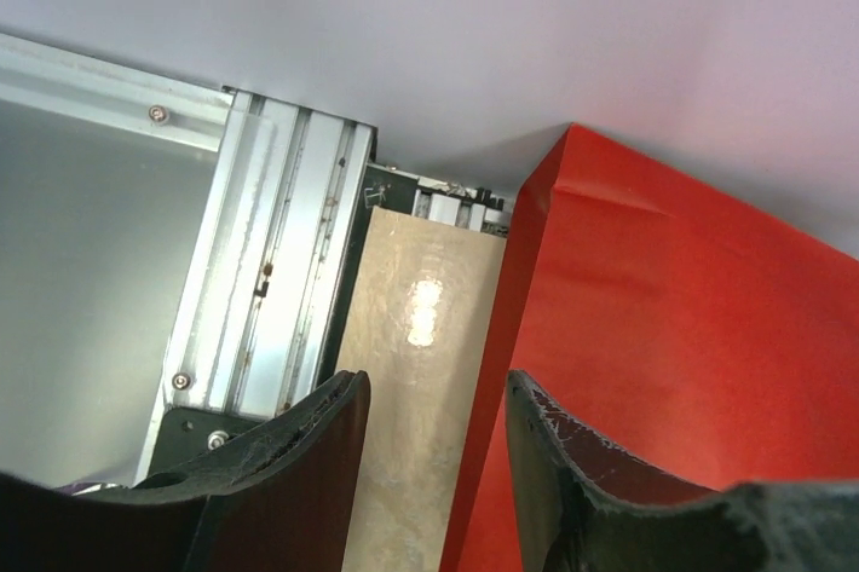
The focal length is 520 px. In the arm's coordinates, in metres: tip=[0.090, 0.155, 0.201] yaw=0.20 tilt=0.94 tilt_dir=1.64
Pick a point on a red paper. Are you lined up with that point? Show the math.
Red paper: pixel (676, 302)
Where the gripper would land, going straight down: (396, 359)
Offset right in the image ≈ 0.148 m
Offset up in the image ≈ 0.033 m
Image right, in the arm's axes = (cos(yaw), sin(yaw)) = (cos(0.20), sin(0.20)) = (0.980, 0.199)
Image up, in the arm's axes = (-sin(yaw), cos(yaw)) = (-0.199, 0.980)
Move = offset right × image right + offset up × image up = 0.148 × (0.980, 0.199) + 0.033 × (-0.199, 0.980) = (0.138, 0.062) m
Goal = tip + move = (0.090, 0.155) + (0.138, 0.062) = (0.228, 0.217) m
Length of the move = √(0.138² + 0.062²) = 0.151 m
Lined up (within 0.02 m)? 0.151 ≥ 0.02, so no
